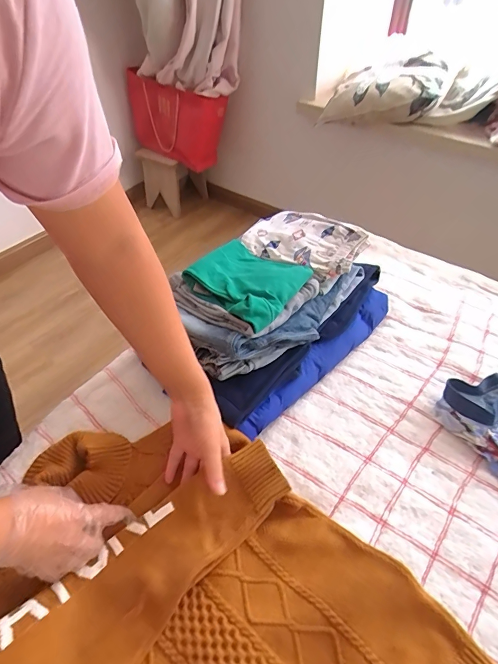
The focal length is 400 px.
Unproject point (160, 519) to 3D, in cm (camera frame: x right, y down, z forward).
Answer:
(-10.7, 22.6, 48.3)

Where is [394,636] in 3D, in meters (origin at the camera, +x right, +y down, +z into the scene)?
(0.149, 0.313, 0.413)

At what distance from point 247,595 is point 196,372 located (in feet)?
0.828

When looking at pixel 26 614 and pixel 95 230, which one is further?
pixel 26 614

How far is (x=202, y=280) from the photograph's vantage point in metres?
0.571

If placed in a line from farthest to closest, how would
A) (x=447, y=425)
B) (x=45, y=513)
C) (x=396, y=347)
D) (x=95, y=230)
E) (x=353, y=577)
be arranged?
(x=396, y=347) > (x=447, y=425) > (x=353, y=577) > (x=45, y=513) > (x=95, y=230)

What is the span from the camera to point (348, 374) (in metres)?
0.657

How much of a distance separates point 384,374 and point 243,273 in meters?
0.283

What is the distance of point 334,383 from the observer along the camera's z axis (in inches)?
25.44

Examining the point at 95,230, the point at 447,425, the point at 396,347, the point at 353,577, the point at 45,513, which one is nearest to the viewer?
the point at 95,230

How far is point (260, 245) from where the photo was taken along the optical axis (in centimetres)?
68.0

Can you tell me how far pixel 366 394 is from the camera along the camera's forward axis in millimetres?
632

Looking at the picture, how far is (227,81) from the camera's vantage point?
1.468 m

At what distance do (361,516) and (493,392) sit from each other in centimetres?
29.2

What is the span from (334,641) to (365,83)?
1.358 m

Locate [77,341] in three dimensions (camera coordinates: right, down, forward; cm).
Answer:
(-62.4, 3.4, 146.0)

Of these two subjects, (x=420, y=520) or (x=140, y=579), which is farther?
(x=420, y=520)

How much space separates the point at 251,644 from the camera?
409 millimetres

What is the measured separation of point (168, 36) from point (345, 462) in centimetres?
146.9

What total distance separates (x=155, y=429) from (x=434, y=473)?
1.312ft

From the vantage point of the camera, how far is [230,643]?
16.15 inches

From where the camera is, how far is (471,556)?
479mm

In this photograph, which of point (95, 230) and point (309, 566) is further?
point (309, 566)
